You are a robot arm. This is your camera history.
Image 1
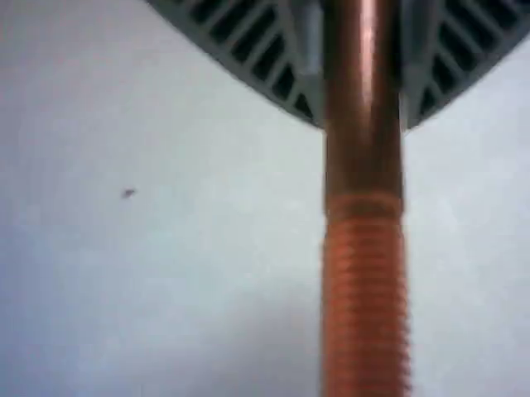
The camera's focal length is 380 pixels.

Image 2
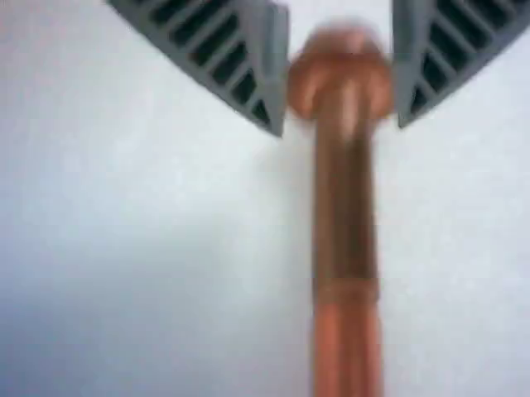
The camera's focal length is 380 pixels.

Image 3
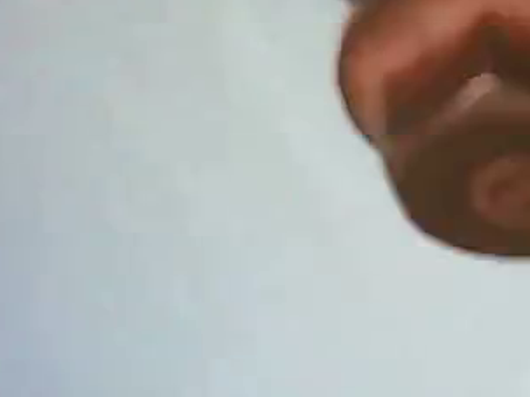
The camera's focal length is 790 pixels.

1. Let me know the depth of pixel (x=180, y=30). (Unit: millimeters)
225
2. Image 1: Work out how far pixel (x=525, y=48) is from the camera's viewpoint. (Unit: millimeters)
129
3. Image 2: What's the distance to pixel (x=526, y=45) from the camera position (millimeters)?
119
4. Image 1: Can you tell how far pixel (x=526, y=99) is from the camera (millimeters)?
137
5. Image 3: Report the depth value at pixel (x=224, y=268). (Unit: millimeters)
245
